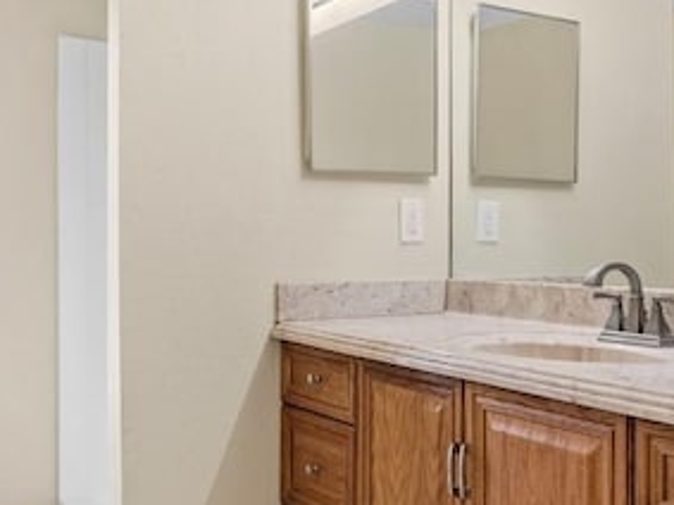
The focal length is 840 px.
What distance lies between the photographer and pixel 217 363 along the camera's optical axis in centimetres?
208

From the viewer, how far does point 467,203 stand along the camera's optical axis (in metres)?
2.40

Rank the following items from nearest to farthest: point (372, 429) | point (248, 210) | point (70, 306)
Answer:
point (372, 429), point (248, 210), point (70, 306)

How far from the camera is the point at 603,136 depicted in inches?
81.0

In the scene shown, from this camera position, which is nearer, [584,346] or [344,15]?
[584,346]

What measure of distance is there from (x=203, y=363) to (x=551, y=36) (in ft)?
3.98

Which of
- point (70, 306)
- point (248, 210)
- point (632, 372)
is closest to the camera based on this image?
point (632, 372)

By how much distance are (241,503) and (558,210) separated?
111 centimetres

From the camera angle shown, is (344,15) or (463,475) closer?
(463,475)

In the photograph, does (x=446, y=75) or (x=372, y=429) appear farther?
(x=446, y=75)

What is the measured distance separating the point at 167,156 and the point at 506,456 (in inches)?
42.5

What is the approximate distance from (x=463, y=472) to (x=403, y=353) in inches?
10.1

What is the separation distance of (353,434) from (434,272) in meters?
0.69

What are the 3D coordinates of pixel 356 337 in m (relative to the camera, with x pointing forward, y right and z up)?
(1.83, 0.04, -0.19)

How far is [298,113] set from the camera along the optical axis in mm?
2196

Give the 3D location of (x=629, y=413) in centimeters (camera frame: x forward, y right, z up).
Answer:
(118, 41, -23)

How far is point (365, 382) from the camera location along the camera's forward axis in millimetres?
1815

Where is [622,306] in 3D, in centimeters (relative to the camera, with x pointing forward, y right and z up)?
(186, 63, -12)

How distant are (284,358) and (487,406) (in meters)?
0.77

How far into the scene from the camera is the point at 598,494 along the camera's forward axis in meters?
1.24

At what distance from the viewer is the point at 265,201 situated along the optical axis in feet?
7.03

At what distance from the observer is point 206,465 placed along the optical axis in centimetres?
208

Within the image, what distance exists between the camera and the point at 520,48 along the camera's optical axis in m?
2.27
